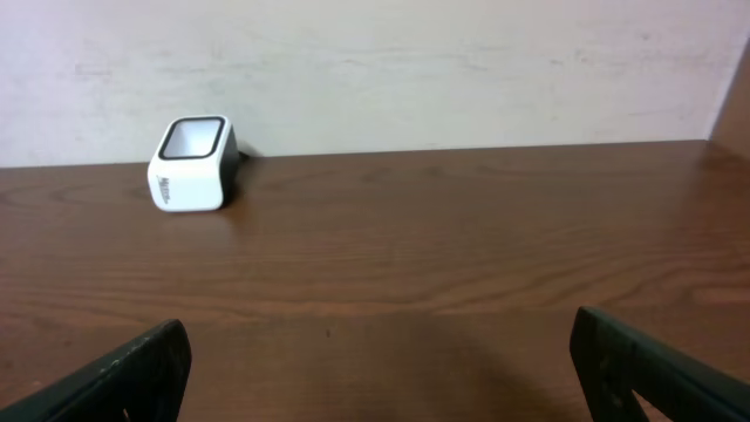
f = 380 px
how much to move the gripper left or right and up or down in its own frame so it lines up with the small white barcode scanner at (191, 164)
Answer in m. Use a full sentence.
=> It's 0.214 metres left and 0.066 metres down in the gripper's frame.
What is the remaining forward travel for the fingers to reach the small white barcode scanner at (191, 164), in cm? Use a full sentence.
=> The forward distance from the fingertips along the gripper's pointing direction to the small white barcode scanner at (191, 164) is 35.3 centimetres.
